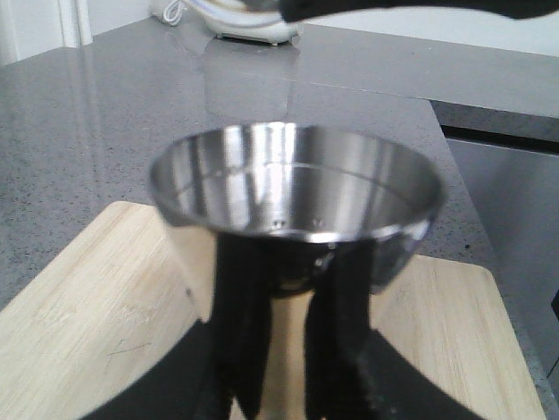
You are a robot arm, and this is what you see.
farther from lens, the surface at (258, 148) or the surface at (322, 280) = The surface at (258, 148)
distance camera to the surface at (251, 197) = 158 mm
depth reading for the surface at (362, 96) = 694 mm
